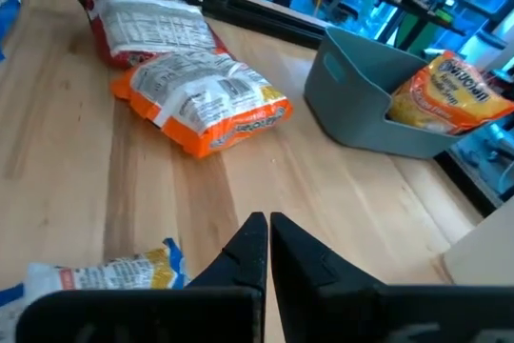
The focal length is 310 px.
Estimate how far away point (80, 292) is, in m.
0.035
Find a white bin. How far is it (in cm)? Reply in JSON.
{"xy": [493, 257], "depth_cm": 23.5}
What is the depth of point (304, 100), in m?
0.392
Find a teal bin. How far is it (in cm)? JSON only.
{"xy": [341, 100], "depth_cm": 32.4}
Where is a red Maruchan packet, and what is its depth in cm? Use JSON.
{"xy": [144, 29], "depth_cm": 28.7}
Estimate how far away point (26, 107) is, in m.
0.220
